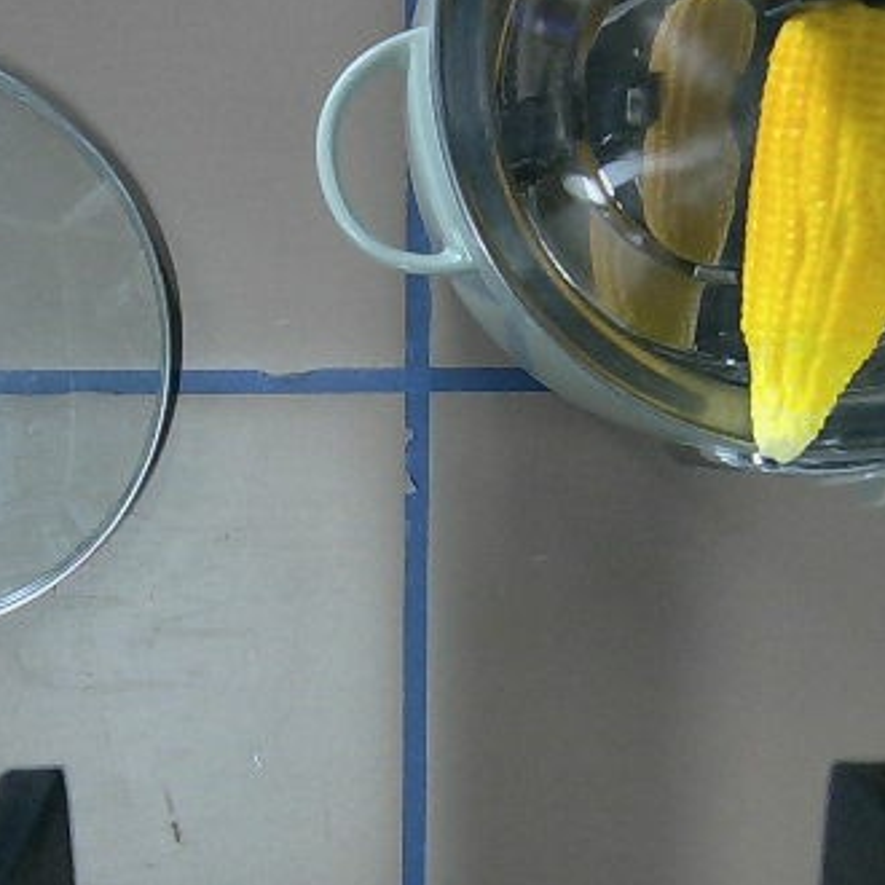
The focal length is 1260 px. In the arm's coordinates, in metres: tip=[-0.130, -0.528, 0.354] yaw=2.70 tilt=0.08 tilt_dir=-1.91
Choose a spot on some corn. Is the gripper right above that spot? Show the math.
Corn: at (864, 84)
Going straight down, the gripper lands at: (411, 476)
Offset right in the image ~ 0.104 m
Offset up in the image ~ 0.114 m
Image right, in the arm's axes = (cos(yaw), sin(yaw)) = (cos(2.70), sin(2.70)) = (-0.904, 0.427)
Image up, in the arm's axes = (-sin(yaw), cos(yaw)) = (-0.427, -0.904)
Move = offset right * image right + offset up * image up = 0.104 * (-0.904, 0.427) + 0.114 * (-0.427, -0.904) = (-0.143, -0.059) m
Target = tip + move = (-0.130, -0.528) + (-0.143, -0.059) = (-0.273, -0.587) m
Length of the move = sqrt((-0.143)**2 + (-0.059)**2) = 0.155 m
Lined up (within 0.02 m)? 0.155 >= 0.02, so no
